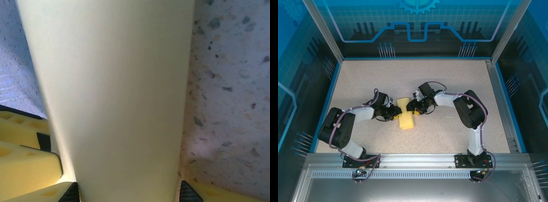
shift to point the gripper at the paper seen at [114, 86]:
0cm left / 5cm up.
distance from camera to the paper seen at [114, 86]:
6cm.
